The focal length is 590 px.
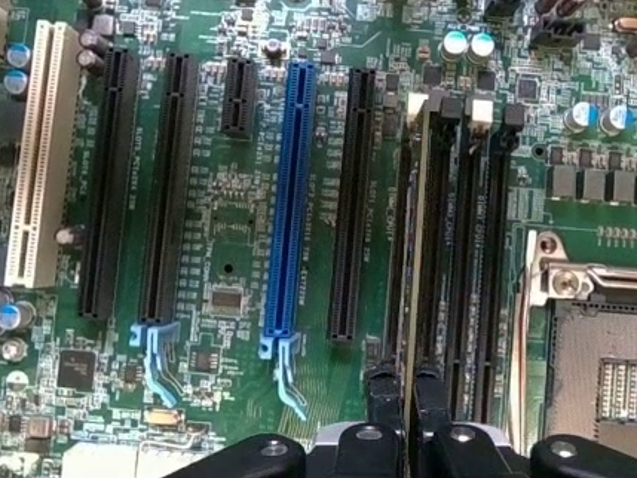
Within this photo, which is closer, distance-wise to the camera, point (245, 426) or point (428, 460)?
point (428, 460)

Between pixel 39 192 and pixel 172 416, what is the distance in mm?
84

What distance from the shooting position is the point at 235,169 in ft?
0.661

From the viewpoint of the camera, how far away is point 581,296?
0.192 meters

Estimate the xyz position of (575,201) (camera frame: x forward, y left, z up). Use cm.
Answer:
(19.5, -8.8, 1.3)

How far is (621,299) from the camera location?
19.1 centimetres

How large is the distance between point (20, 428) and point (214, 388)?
0.215 feet

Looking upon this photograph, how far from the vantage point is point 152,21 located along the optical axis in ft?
0.672

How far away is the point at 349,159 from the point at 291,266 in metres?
0.039

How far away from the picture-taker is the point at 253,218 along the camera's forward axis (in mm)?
200

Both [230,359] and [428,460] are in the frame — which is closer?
[428,460]

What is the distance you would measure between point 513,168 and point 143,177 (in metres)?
0.127

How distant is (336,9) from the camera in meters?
0.202

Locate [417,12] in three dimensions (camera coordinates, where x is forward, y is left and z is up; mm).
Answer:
(201, -35, 79)

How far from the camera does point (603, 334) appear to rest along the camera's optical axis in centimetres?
19.1

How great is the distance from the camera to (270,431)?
19.7 cm

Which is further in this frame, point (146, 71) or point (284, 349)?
point (146, 71)

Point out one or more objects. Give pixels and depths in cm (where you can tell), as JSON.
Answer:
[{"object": "ram", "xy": [416, 250]}, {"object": "motherboard", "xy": [223, 276], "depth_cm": 20.0}, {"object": "open processor socket", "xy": [624, 373], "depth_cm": 19.0}]
